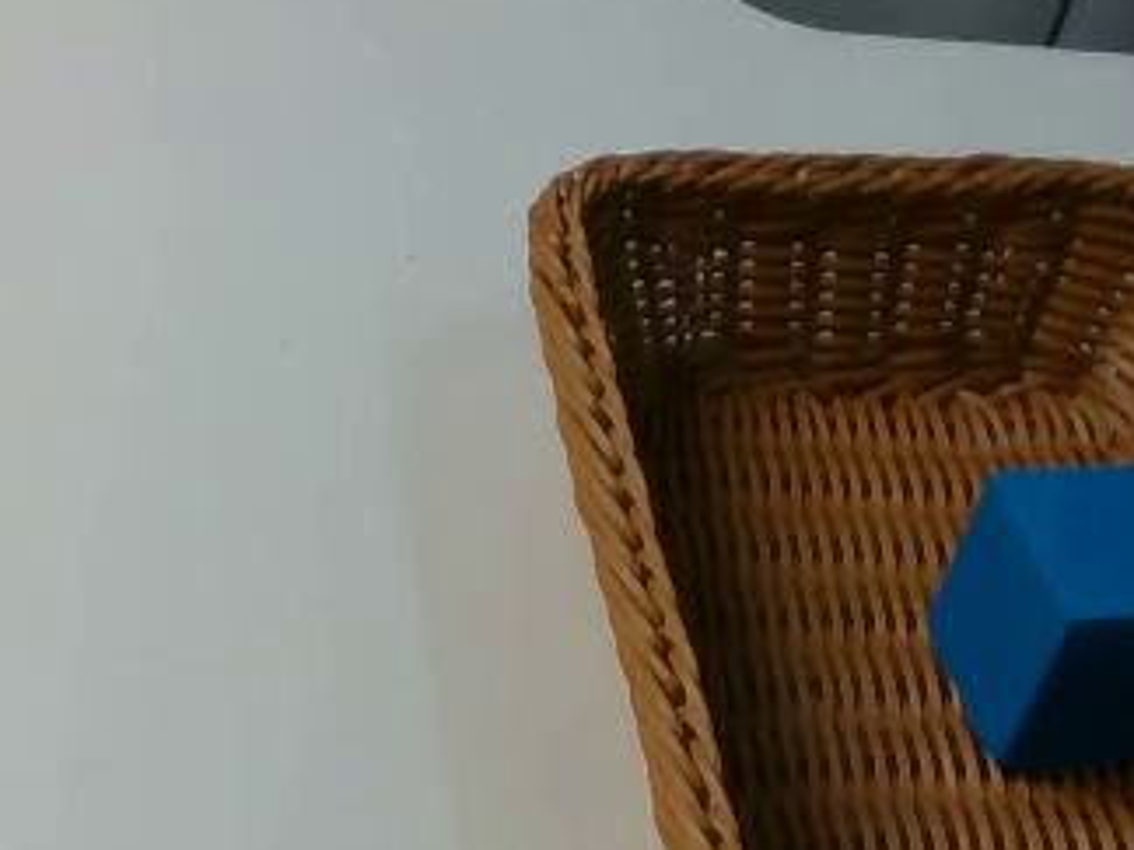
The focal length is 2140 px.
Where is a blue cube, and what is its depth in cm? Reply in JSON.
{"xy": [1104, 606], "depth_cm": 47.5}
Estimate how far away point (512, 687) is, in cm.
53.5
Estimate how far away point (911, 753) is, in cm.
51.8
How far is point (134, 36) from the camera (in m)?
0.72
